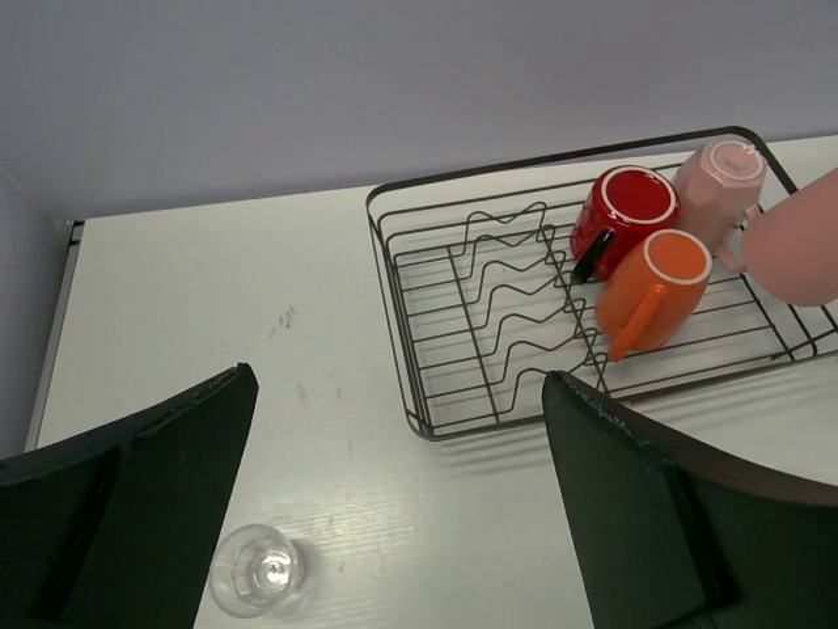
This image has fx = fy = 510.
Is the dish rack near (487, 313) leftwards compared to the claw? Format: JSON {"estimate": false}
how far from the red mug near (633, 202) are the gripper tips right now
(Unit: cm) Format: JSON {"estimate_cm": 41.4}
Is the orange mug near (656, 287) right of the gripper or left of it? Format: JSON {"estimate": "right"}
How much do the fingers need to go left or right to get in line with the pale pink mug near (790, 249), in cm? Format: JSON Use signs: + is right. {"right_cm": 27.8}
